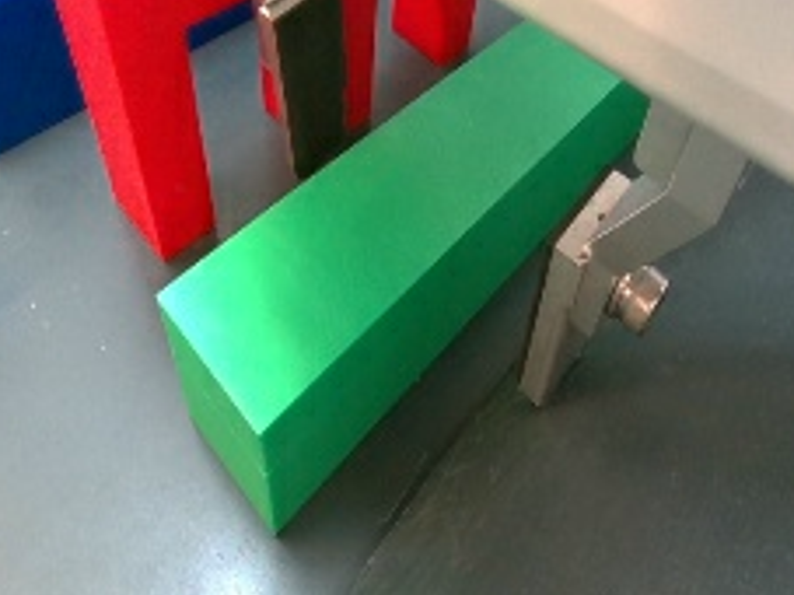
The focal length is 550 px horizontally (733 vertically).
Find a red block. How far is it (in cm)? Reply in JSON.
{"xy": [435, 12], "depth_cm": 22.7}
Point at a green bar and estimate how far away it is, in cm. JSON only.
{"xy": [299, 334], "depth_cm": 11.9}
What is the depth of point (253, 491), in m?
0.132
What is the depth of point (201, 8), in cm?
14.2
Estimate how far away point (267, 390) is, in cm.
11.2
